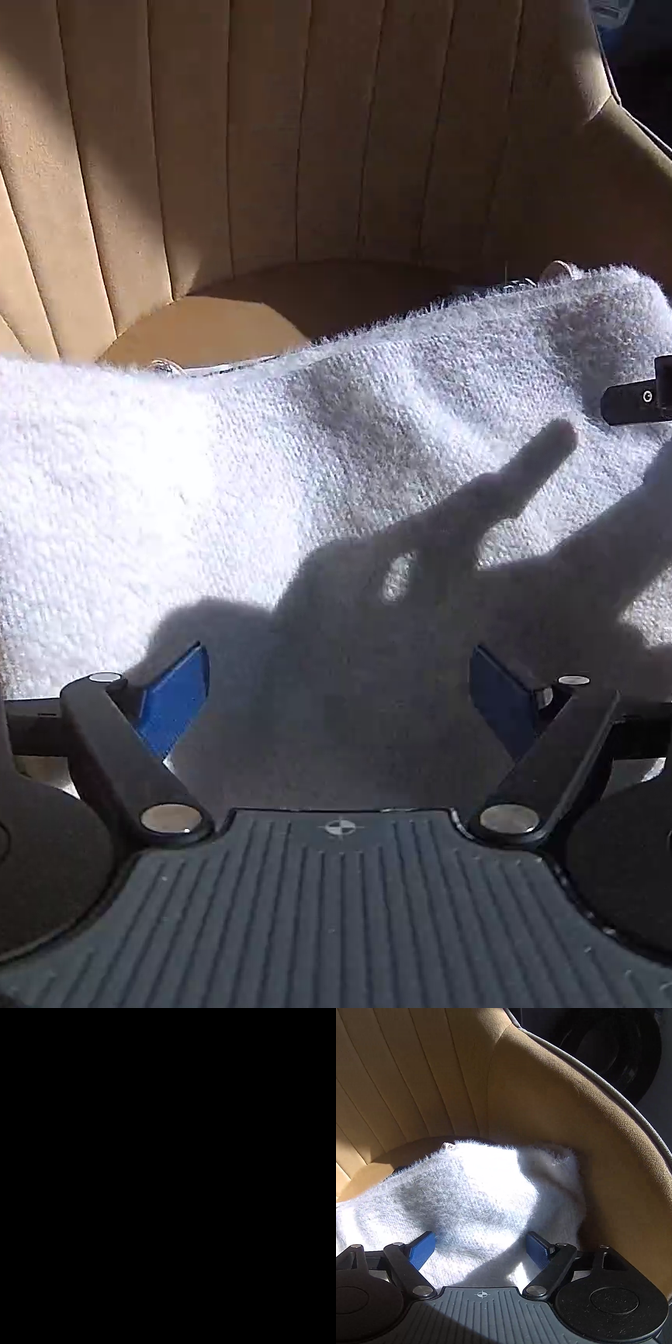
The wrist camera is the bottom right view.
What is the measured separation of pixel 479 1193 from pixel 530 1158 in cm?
5.0

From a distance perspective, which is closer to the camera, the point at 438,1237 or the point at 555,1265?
the point at 555,1265

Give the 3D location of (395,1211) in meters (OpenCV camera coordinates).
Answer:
(-0.090, 0.029, 0.142)

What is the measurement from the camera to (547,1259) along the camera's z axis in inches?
3.69

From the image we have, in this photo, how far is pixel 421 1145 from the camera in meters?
0.32

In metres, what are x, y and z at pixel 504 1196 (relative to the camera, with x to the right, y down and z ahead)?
(0.000, 0.014, 0.137)

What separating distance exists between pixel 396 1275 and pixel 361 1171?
331mm

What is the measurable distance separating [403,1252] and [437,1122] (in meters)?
0.27

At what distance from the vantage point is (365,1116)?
9.85 inches

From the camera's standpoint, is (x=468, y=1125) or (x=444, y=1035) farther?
(x=468, y=1125)

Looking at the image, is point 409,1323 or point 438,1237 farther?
point 438,1237

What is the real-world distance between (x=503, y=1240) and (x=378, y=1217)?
0.11m

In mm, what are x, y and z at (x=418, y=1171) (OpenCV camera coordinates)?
(-65, -4, 137)

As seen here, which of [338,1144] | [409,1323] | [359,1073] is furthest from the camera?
[338,1144]

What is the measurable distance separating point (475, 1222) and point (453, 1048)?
0.24 metres

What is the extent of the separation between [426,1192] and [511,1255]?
3.19 inches

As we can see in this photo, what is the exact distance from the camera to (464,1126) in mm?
325

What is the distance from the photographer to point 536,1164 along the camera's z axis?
151mm

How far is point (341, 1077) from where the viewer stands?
18.5 centimetres

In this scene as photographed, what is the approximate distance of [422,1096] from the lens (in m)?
0.27

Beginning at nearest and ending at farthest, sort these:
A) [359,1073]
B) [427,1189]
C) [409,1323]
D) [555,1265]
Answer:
[409,1323]
[555,1265]
[427,1189]
[359,1073]

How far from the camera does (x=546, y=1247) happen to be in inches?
3.80

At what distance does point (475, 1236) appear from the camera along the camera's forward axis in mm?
137
